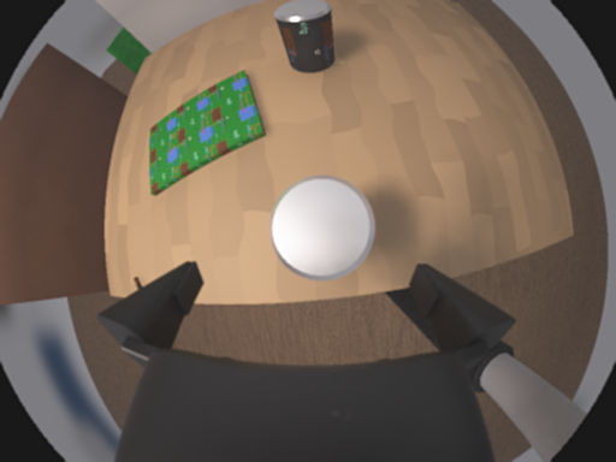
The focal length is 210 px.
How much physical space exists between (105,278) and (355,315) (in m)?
1.22

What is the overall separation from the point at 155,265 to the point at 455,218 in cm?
45.3

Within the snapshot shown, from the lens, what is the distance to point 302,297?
0.24 meters

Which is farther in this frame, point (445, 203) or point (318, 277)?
point (445, 203)

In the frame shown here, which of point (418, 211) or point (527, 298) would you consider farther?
point (527, 298)

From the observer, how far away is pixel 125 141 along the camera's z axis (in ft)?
1.05

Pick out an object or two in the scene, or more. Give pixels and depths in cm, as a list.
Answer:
- can (321, 227): 12.2 cm
- book (203, 131): 26.4 cm

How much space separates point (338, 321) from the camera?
1.15 m

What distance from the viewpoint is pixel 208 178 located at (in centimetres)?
27.1

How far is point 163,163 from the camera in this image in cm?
27.3

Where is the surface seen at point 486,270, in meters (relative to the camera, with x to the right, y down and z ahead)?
(1.204, 0.263, 1.019)

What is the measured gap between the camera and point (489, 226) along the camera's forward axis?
21.1 cm

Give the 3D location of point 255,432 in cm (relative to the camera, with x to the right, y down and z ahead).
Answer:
(-0.8, 3.1, 2.1)

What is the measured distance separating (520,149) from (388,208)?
29.6cm

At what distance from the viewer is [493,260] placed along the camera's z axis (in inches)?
8.15

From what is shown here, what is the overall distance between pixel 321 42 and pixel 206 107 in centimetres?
20.4

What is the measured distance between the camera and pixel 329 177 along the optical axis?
125mm
